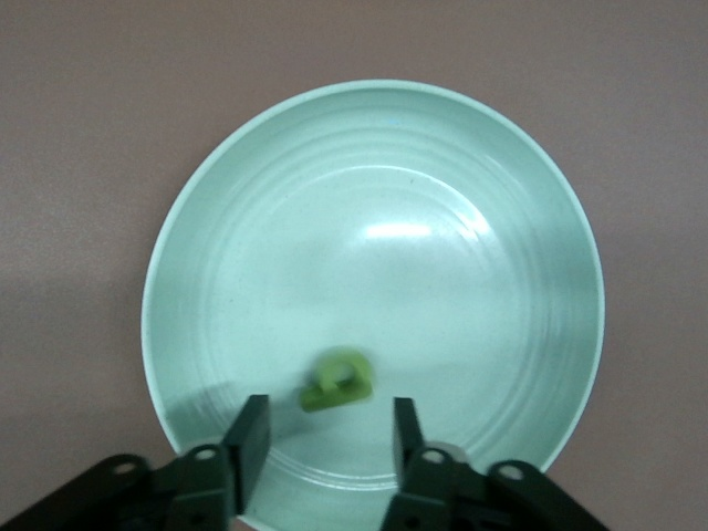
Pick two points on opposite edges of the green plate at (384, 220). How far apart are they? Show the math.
Real span ≈ 19.7 cm
Opposite edges: (147, 379), (588, 222)
Span in the image = √((588 - 147)² + (379 - 222)²) = 468 px
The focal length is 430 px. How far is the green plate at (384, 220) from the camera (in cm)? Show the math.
Distance = focal length · real span / span in the image = 430 · 19.7 / 468 = 18.1 cm
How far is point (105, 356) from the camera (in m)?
0.18
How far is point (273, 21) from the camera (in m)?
0.19
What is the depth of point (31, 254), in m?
0.17
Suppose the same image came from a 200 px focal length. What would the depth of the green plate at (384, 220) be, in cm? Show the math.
Distance = focal length · real span / span in the image = 200 · 19.7 / 468 = 8.4 cm
